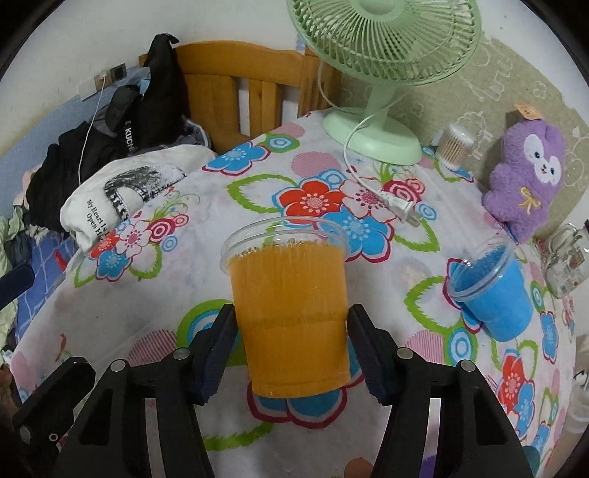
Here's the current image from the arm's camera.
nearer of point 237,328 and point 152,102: Point 237,328.
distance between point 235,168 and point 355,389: 9.7 inches.
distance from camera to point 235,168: 9.6 inches.
